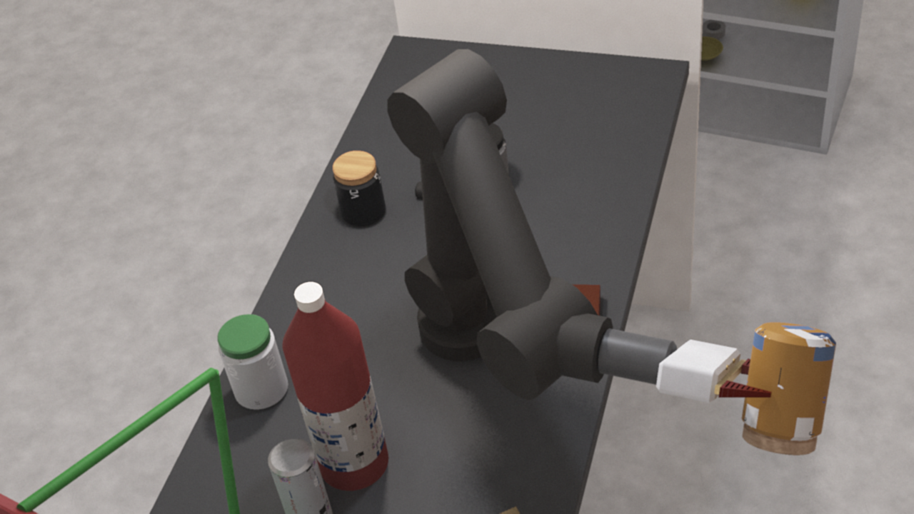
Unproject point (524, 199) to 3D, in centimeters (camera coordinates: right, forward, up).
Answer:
(10.0, 191.6, 8.5)

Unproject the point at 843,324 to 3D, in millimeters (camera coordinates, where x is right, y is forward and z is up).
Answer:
(762, 2549, -133)

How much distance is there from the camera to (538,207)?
1.902 meters

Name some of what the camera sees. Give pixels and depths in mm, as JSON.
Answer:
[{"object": "jar", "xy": [252, 361], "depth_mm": 1617}]

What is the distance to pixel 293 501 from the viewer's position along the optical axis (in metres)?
1.485

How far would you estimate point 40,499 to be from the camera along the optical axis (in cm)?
113.4

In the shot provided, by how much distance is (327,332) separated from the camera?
55.50 inches

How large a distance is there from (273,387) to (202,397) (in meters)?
0.964

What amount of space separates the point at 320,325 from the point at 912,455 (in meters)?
1.360

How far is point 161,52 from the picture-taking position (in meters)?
3.430

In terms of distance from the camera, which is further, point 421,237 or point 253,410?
point 421,237

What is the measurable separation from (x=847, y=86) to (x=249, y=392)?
1.891m

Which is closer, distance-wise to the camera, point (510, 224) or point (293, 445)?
point (510, 224)

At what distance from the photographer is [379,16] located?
3.444 metres

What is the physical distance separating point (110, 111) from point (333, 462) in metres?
1.972

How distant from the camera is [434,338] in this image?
5.570 feet

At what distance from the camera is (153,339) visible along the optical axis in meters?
2.708

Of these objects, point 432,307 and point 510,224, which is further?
point 432,307
